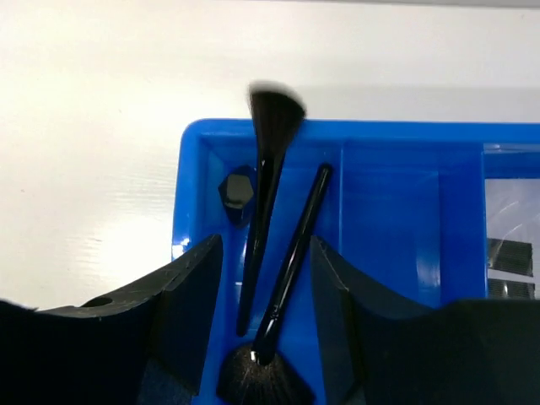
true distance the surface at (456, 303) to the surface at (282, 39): 28 cm.
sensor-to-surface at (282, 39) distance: 27 cm.
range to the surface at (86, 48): 28 cm.
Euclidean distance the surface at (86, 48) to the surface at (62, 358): 31 cm.
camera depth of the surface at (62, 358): 5 cm.
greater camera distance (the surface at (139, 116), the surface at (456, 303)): The surface at (139, 116).
